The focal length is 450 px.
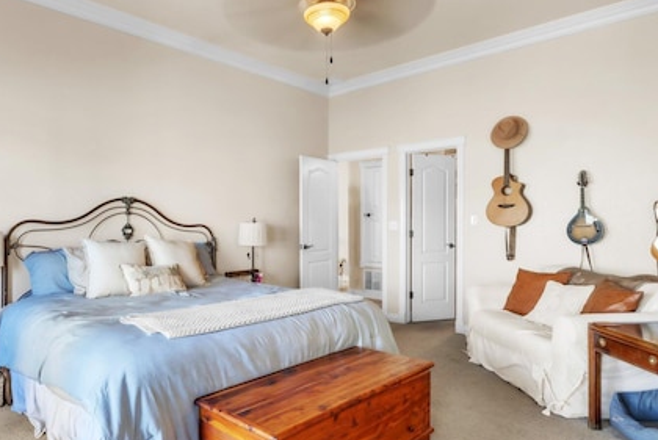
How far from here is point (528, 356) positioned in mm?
3219

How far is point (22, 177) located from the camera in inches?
124

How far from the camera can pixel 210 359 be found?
2.03 m

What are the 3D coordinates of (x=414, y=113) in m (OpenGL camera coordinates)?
(0.95, 1.22, -5.23)

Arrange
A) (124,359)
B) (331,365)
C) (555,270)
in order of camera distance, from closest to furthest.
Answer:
(124,359), (331,365), (555,270)

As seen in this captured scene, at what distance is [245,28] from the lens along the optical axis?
13.3 feet

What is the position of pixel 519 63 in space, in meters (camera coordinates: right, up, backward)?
(1.80, 1.51, -4.50)

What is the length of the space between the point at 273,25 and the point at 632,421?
385cm

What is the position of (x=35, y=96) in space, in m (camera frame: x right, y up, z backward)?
(-2.27, 0.96, -3.22)

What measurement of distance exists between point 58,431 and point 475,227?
13.3 feet

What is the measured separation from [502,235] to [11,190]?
436cm

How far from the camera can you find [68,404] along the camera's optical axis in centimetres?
207

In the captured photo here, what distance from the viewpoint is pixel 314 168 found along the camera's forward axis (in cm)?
550

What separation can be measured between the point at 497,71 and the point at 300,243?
2804 mm

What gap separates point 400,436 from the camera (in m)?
2.29

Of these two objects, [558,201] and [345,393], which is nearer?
[345,393]

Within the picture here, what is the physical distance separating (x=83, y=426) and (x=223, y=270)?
2779 mm

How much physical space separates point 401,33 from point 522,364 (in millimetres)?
3011

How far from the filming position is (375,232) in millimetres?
7323

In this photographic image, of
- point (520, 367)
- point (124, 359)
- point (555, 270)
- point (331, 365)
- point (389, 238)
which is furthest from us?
point (389, 238)

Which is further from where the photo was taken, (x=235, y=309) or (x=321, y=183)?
(x=321, y=183)

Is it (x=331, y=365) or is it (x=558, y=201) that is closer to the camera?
(x=331, y=365)

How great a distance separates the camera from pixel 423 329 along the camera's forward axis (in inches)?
202
